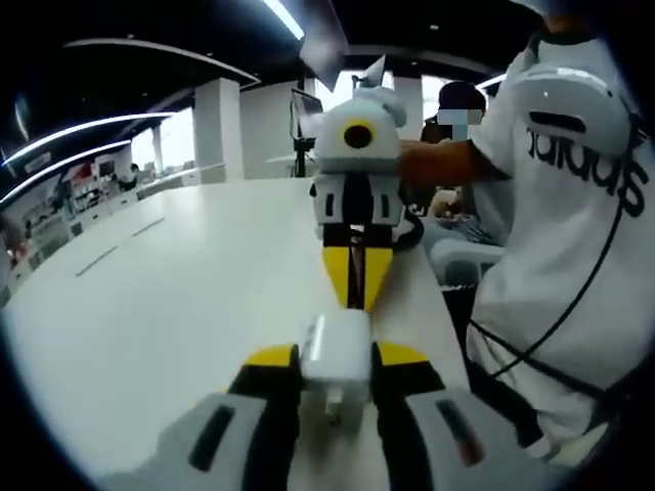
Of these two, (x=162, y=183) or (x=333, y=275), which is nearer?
(x=333, y=275)

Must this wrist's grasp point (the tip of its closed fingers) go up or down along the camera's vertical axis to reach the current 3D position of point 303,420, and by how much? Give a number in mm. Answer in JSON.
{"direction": "down", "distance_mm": 45}

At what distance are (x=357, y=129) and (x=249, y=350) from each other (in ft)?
0.633

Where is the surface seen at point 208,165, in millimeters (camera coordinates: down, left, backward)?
(-1675, 2599, -3775)

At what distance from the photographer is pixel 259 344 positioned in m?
0.138

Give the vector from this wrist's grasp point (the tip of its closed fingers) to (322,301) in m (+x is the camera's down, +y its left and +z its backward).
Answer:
(-0.001, 0.005, -0.059)

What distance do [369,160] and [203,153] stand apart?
483.8 centimetres

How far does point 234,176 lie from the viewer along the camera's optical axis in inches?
161.14

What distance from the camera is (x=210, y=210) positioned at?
462 millimetres

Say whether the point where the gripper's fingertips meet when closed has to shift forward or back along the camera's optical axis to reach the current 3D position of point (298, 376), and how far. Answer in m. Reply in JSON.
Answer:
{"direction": "back", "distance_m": 0.042}

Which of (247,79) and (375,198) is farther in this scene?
(247,79)

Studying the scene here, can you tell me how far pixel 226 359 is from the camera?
0.402 ft

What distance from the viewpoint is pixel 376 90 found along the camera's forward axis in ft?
0.538

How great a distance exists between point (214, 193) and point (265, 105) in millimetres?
4893

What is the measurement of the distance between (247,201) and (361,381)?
1.724 feet

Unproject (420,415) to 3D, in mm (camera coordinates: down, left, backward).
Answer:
(54, -28, -48)

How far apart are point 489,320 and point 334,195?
0.927 ft

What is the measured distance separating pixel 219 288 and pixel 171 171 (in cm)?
619.8

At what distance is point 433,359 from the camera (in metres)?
0.120

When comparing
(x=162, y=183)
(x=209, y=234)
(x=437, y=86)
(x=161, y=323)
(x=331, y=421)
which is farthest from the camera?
(x=437, y=86)

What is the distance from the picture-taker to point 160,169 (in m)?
4.262

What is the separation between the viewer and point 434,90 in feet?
11.351

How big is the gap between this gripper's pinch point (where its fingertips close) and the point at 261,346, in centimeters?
5.5

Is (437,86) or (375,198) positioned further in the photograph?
(437,86)

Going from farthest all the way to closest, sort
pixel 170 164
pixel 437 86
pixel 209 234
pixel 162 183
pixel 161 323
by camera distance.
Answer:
1. pixel 170 164
2. pixel 437 86
3. pixel 162 183
4. pixel 209 234
5. pixel 161 323

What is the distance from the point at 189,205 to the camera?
1.790ft

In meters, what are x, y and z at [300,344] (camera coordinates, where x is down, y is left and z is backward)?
(0.070, 0.022, -0.140)
